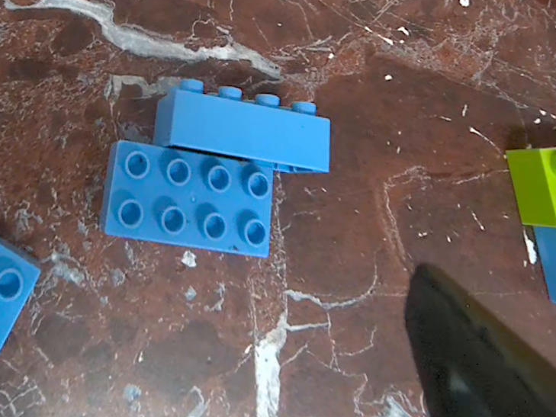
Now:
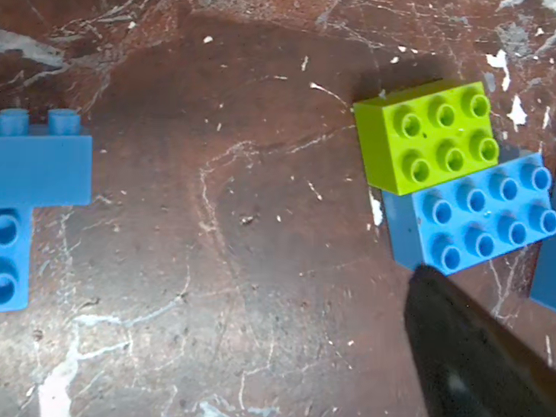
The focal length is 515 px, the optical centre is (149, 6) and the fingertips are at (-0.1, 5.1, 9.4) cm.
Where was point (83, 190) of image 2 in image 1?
[324, 160]
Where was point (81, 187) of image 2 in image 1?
[323, 157]
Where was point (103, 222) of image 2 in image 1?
[308, 212]
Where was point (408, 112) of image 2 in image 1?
out of view
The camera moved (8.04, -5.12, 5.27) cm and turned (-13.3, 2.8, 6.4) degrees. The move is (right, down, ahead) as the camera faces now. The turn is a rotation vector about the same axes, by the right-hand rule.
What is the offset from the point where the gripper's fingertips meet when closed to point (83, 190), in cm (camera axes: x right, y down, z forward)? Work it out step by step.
Same point in image 1: (324, 160)
Lens distortion: small
Corrected for the turn = (324, 160) rotated by (13.3, -2.8, -6.4) degrees = (299, 17)
Disparity in x = 299 - 83 = 216 px
Pixels from centre = 299 - 149 = 150 px
Depth = (focal length · move right - pixels from centre · move ahead) / disparity = (515 · 8.04 - 150 · 5.27) / 216 = (4140.6 - 790.5) / 216 = 3350.1 / 216 = 15.5 cm
Right of the camera ≈ -2.0 cm
Down from the camera ≈ 5.2 cm
Offset = (right, down, depth) - fingertips = (-2.0, 5.2, 15.5) - (-0.1, 5.1, 9.4) = (-1.9, 0.1, 6.1) cm
Between the fingers? no
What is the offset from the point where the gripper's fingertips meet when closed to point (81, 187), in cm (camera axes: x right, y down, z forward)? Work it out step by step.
Same point in image 1: (323, 157)
Lens distortion: small
Corrected for the turn = (323, 157) rotated by (13.3, -2.8, -6.4) degrees = (298, 15)
Disparity in x = 298 - 81 = 217 px
Pixels from centre = 298 - 149 = 149 px
Depth = (focal length · move right - pixels from centre · move ahead) / disparity = (515 · 8.04 - 149 · 5.27) / 217 = (4140.6 - 785.23) / 217 = 3355.37 / 217 = 15.5 cm
Right of the camera ≈ -2.1 cm
Down from the camera ≈ 5.1 cm
Offset = (right, down, depth) - fingertips = (-2.1, 5.1, 15.5) - (-0.1, 5.1, 9.4) = (-2.0, 0.0, 6.1) cm
Between the fingers? no
